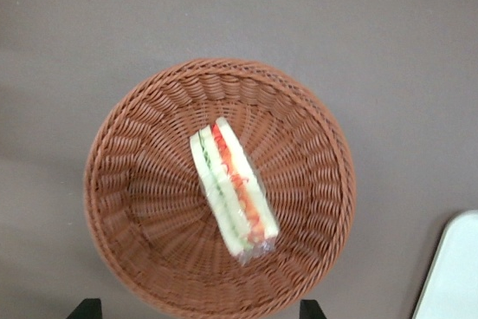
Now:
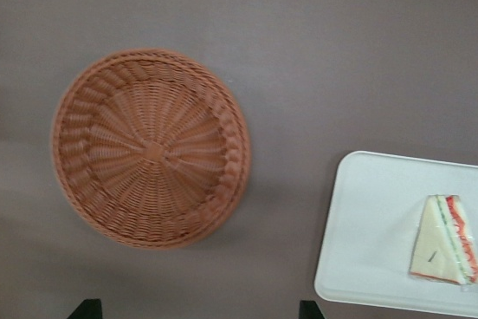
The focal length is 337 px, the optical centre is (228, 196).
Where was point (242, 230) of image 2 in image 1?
[314, 298]
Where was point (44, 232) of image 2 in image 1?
[53, 285]
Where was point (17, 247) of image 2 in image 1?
[13, 302]
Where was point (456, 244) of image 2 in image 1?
out of view
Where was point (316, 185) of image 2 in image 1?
[413, 249]
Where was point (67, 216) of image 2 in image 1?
[86, 266]
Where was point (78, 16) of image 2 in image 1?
[136, 6]
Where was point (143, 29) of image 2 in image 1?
[221, 33]
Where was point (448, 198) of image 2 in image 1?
out of view
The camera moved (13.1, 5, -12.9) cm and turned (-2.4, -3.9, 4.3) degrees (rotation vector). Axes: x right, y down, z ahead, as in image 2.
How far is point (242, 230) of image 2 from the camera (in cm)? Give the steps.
Match in image 1: (314, 298)
Lens distortion: small
With the camera's turn undone = (314, 298) rotated by (2.4, 3.9, -4.3) degrees = (345, 277)
Disparity in x = 345 - 242 = 103 px
Pixels from centre = 345 - 228 = 117 px
Depth = (focal length * move right - pixels from centre * move ahead) / disparity = (337 * 13.1 - 117 * (-12.9)) / 103 = (4414.7 - (-1509.3)) / 103 = 5924 / 103 = 57.5 cm
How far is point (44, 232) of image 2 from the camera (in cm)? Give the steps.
Match in image 1: (53, 285)
Lens distortion: small
With the camera's turn undone = (53, 285) rotated by (2.4, 3.9, -4.3) degrees = (89, 279)
Disparity in y = 279 - 232 = 47 px
Pixels from centre = 279 - 196 = 83 px
Depth = (focal length * move down - pixels from centre * move ahead) / disparity = (337 * 5 - 83 * (-12.9)) / 47 = (1685 - (-1070.7)) / 47 = 2755.7 / 47 = 58.6 cm
